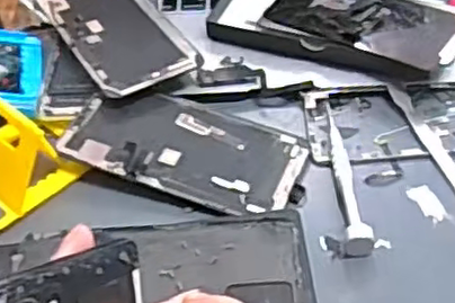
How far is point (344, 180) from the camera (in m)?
0.456
